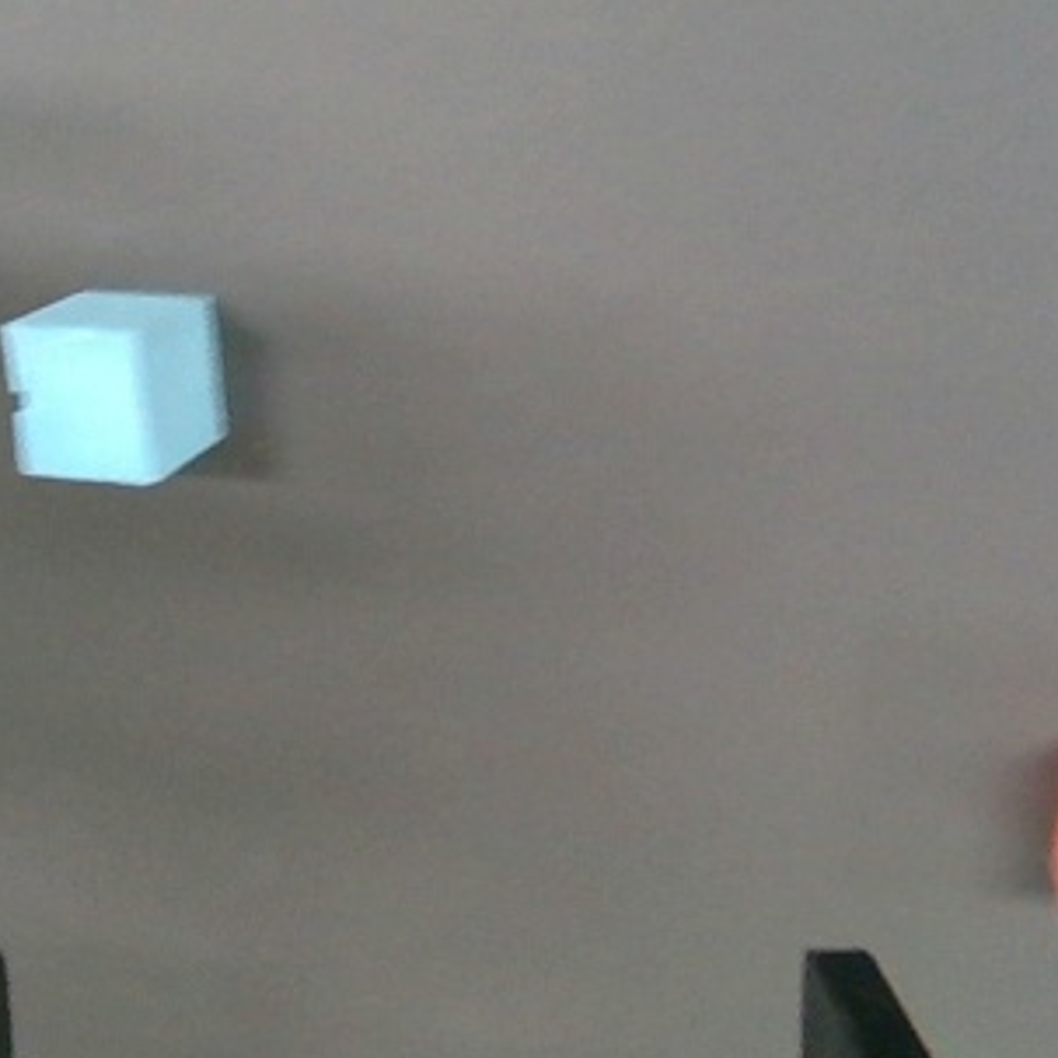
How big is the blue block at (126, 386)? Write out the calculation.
Real size ≈ 8.2 cm
Endpoints: (17, 397), (222, 378)
Apparent size = √((222 − 17)² + (397 − 378)²) = 206 px
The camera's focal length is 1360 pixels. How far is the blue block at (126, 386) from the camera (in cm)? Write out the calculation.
Depth = focal length × real size / apparent size = 1360 × 8.2 / 206 = 54.1 cm
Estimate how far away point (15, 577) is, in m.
0.634
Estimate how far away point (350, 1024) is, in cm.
69.2
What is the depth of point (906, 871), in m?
0.574
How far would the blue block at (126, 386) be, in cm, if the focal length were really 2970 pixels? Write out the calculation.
Depth = focal length × real size / apparent size = 2970 × 8.2 / 206 = 118.2 cm
